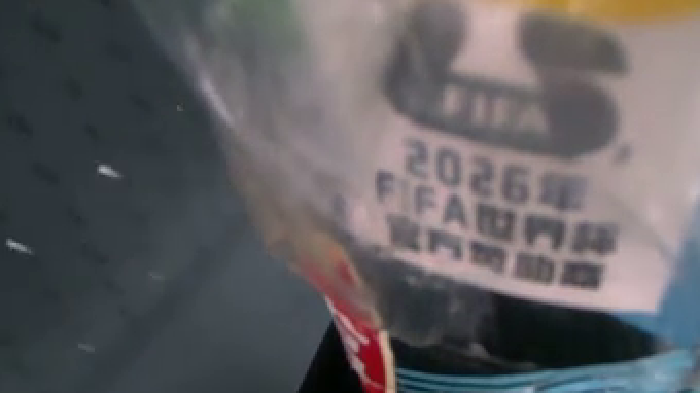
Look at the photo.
Would you say point (x=108, y=95) is behind point (x=143, y=344), depth-wise, from the camera's view?
=> No.
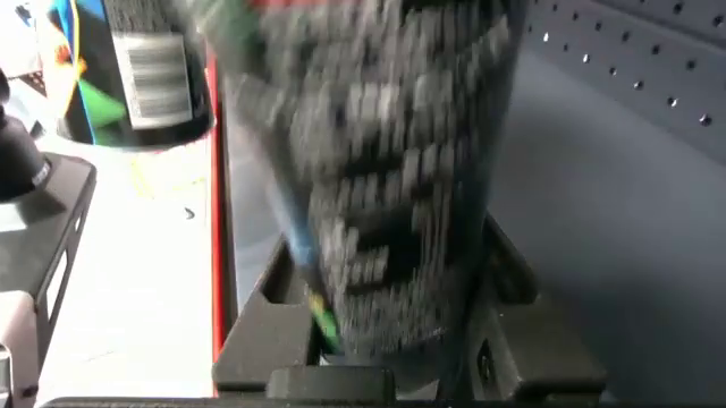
Would you say point (x=546, y=237) is behind point (x=511, y=164), depth-wise, from the camera's view?
=> No.
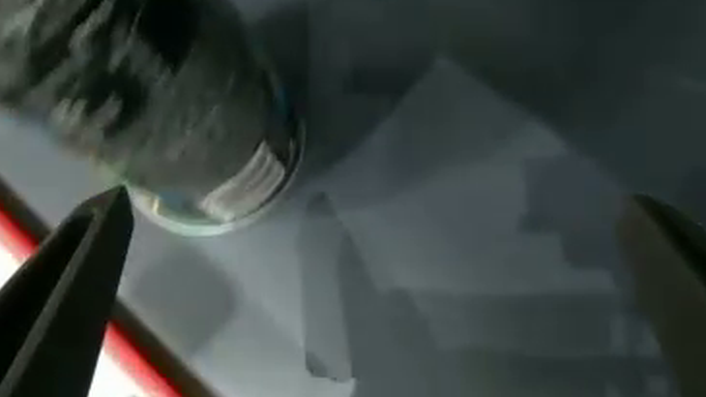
Would you say point (x=260, y=152) is behind point (x=401, y=22), depth-wise, from the camera's view?
=> No.
